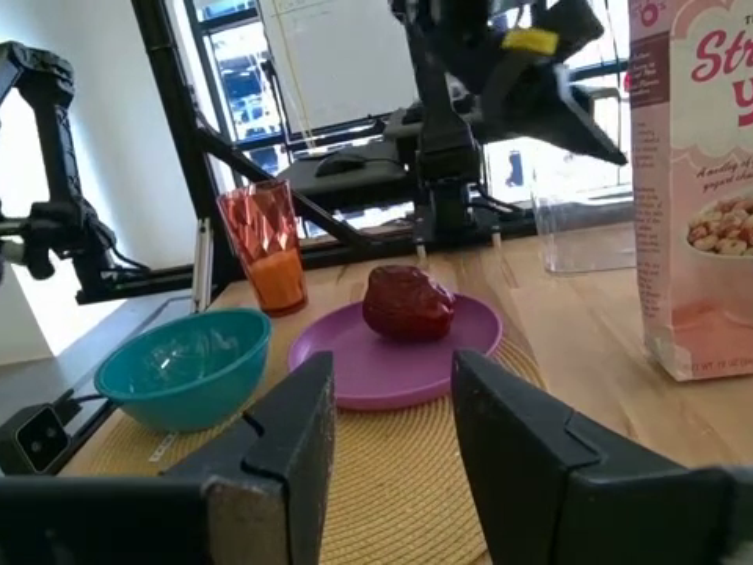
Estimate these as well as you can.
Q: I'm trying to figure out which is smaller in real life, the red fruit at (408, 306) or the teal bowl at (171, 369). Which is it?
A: the red fruit
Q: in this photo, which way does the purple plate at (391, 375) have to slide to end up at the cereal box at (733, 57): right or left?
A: right
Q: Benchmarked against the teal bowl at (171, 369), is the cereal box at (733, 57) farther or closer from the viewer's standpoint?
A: closer
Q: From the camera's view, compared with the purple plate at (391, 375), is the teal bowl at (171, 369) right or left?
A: left
